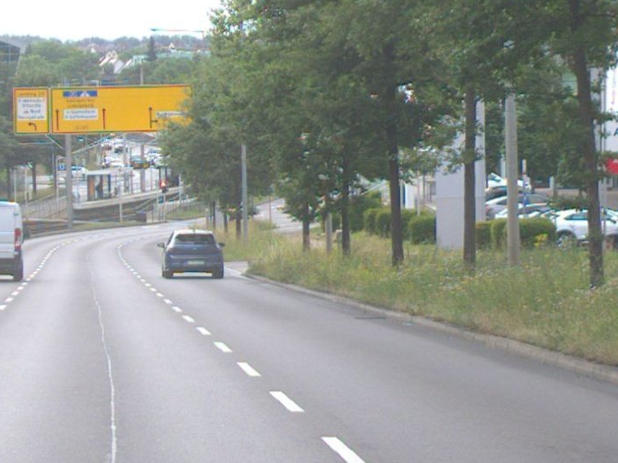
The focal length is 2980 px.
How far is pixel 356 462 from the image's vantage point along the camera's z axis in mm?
19350

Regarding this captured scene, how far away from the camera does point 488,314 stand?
138 feet

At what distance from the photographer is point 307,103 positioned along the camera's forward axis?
247 feet

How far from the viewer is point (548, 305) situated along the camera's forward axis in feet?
127

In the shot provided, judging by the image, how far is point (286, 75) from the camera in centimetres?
7535

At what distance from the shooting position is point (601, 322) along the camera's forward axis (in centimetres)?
3378

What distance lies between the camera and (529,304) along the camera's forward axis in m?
40.4
